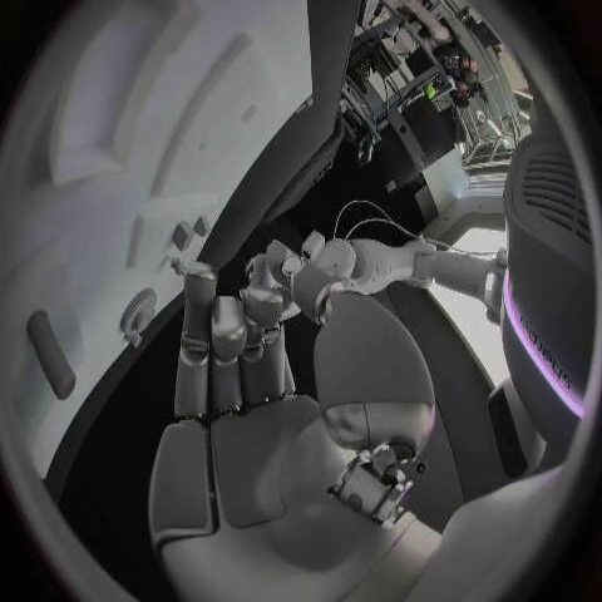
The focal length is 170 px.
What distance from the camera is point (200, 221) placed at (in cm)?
18.1

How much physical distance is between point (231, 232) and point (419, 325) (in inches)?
96.29

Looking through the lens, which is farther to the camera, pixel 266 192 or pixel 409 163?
pixel 409 163

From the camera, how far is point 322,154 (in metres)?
0.672

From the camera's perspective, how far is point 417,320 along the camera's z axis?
2014 millimetres

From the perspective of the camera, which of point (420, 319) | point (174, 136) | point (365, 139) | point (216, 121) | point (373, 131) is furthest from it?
point (420, 319)

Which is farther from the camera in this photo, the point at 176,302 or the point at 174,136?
the point at 176,302

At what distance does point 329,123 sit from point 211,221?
0.384 metres

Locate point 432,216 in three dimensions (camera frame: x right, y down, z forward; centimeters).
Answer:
(275.3, -137.1, 264.4)

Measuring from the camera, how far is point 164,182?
0.093 metres

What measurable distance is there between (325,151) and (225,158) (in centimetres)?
70.9

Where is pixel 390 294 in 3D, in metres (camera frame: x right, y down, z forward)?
(1.555, -0.081, 2.566)

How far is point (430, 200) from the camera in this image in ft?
8.277

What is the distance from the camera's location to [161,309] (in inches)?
10.22

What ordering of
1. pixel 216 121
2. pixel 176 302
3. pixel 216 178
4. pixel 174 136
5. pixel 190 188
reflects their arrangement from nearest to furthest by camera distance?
pixel 174 136, pixel 216 121, pixel 190 188, pixel 216 178, pixel 176 302

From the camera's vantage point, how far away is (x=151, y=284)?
6.77 inches

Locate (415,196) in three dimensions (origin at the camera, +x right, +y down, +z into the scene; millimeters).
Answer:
(2276, -1598, 2547)

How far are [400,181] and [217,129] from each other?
1.186 metres

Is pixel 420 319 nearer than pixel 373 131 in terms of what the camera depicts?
No

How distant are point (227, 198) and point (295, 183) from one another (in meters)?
0.618

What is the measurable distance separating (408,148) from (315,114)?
0.875 metres

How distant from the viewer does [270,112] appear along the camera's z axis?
14.1cm

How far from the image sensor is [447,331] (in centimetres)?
159.7
